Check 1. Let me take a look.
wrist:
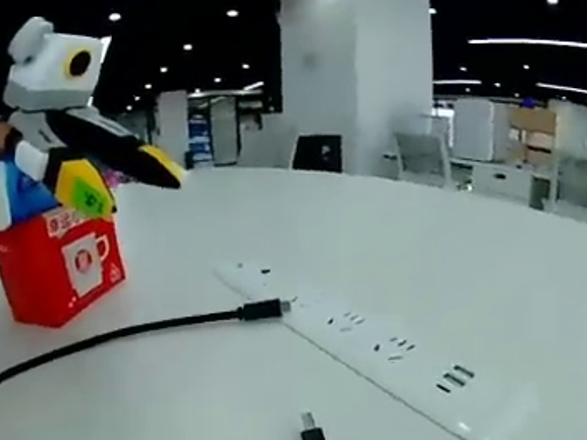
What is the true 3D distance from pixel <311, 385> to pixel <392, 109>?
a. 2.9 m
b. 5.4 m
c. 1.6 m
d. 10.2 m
a.
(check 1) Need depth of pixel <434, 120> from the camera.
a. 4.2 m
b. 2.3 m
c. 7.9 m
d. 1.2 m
b.
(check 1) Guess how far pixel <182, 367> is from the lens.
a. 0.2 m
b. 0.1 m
a.
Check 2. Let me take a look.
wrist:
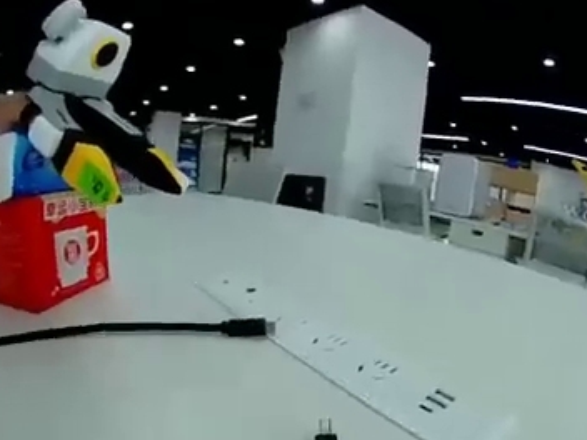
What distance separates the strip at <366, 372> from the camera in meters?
0.2 m.
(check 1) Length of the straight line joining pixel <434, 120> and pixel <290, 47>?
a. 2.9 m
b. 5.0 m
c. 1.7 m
c.
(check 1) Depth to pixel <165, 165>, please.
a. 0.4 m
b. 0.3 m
b.
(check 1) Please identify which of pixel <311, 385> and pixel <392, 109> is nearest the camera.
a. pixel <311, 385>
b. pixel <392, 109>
a.
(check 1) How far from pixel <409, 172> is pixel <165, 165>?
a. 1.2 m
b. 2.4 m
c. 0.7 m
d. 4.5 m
b.
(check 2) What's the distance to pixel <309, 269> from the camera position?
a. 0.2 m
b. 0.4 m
b.
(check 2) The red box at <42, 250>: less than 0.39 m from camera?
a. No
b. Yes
b.
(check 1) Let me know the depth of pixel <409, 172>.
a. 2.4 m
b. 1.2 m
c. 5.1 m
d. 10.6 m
a.
